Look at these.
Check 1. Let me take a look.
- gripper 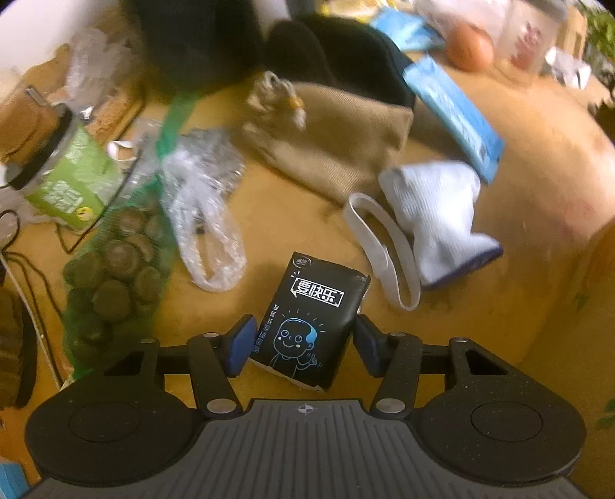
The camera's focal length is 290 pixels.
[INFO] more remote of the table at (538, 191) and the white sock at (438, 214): The table
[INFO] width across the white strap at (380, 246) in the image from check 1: 3.0 centimeters
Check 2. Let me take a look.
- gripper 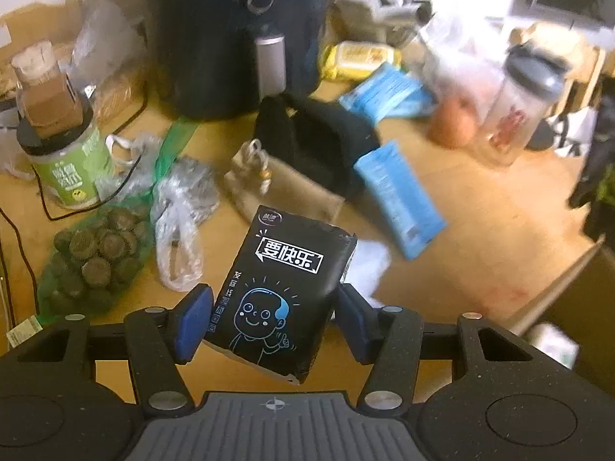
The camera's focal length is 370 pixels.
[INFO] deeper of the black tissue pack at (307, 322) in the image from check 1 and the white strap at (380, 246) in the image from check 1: The white strap
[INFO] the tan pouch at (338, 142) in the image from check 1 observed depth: 19.6 centimeters
